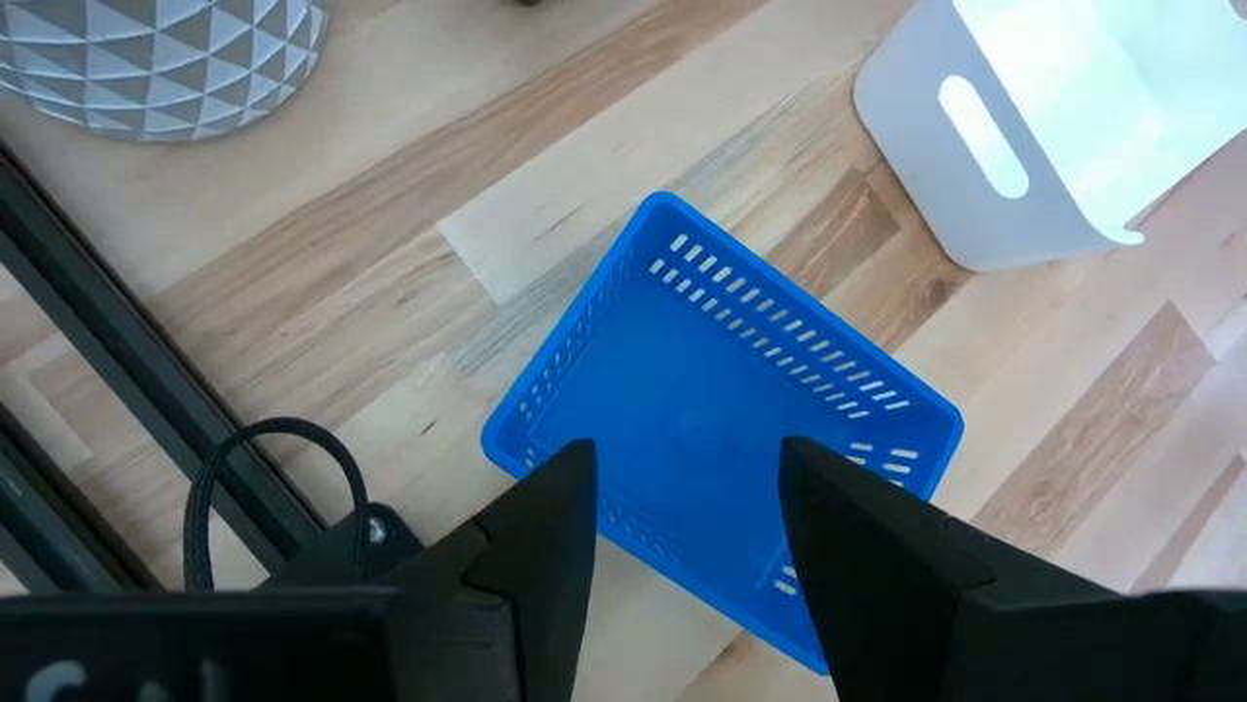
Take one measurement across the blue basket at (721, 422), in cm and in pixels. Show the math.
Actual size: about 11.3 cm
Edges: (646, 562), (817, 301)
Apparent size = sqrt((817 - 646)^2 + (562 - 301)^2) = 312 px
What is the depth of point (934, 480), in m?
0.24
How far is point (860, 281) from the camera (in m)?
0.31
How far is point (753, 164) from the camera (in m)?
0.30
